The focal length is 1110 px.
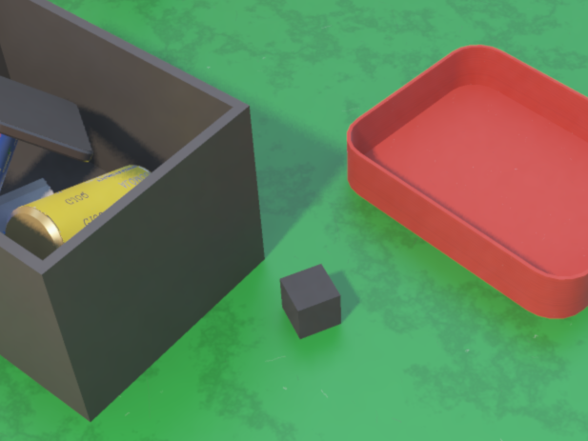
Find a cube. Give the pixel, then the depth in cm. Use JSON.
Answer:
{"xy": [311, 301], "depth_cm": 84.6}

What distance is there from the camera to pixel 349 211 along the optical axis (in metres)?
0.957

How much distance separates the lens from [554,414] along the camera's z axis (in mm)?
808

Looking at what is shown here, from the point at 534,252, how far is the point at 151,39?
1.518 ft

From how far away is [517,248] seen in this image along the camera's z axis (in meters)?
0.916

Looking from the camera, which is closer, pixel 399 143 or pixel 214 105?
pixel 214 105

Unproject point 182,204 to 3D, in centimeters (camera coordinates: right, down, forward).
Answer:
(-7.9, -1.2, 78.9)

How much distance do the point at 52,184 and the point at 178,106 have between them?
0.655 feet

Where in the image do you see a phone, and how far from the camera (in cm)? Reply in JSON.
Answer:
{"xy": [35, 117], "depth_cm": 78.1}

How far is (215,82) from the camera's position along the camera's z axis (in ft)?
3.556

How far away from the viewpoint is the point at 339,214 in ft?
3.134

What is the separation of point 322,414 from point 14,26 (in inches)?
16.62

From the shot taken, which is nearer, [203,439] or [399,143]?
[203,439]

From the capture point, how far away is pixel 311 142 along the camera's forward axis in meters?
1.019

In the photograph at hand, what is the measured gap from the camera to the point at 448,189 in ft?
3.170

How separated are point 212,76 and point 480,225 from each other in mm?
319

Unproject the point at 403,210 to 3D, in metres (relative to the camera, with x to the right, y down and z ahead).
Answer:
(0.092, -0.009, 0.929)

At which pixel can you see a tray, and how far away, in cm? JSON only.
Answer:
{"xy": [517, 177], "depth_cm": 97.2}

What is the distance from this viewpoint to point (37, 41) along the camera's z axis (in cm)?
93.5
